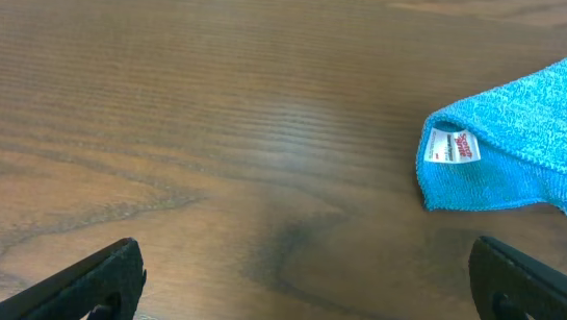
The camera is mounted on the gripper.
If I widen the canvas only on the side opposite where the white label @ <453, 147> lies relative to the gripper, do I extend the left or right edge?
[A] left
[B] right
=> A
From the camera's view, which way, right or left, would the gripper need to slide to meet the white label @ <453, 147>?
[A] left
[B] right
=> B
